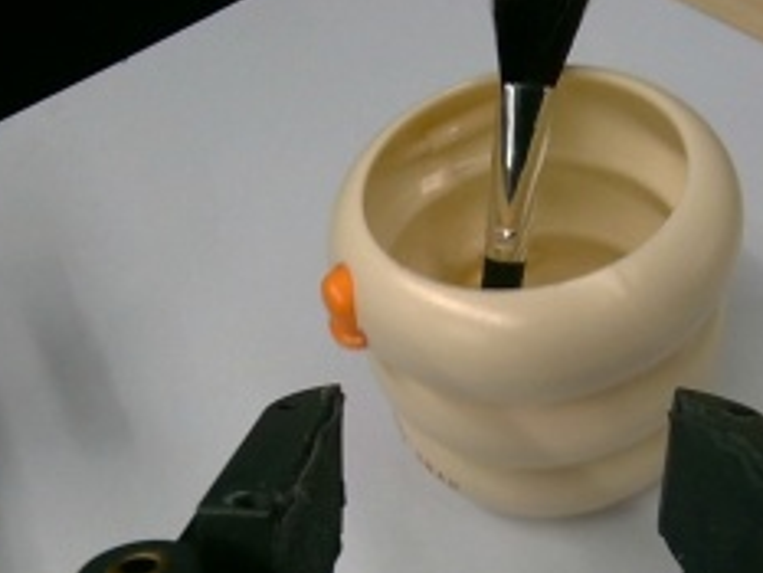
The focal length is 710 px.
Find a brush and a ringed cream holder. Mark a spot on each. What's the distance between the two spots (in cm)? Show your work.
Brush: at (555, 31), depth ~ 17.4 cm
Ringed cream holder: at (528, 374), depth ~ 15.4 cm
Offset across the image ~ 8.5 cm
Depth offset = 17.4 - 15.4 = 2.0 cm
Distance = sqrt(offset across the image**2 + depth offset**2) = sqrt(8.5**2 + 2.0**2) = 8.7 cm
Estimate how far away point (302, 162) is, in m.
0.35
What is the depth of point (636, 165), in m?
0.20
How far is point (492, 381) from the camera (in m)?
0.16
